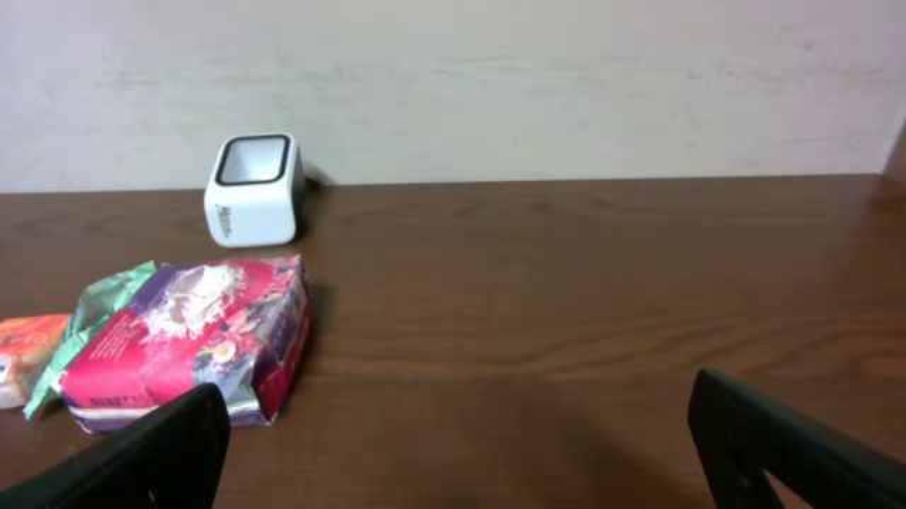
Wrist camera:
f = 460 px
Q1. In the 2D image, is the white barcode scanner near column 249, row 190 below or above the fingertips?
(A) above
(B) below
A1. A

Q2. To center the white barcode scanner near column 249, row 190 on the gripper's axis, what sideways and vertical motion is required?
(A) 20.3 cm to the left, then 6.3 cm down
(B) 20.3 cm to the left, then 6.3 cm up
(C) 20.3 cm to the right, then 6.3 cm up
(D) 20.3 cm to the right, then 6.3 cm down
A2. A

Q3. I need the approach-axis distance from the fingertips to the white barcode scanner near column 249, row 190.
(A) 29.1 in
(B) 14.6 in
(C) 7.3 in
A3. B

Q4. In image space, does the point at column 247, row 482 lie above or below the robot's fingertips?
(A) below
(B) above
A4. A

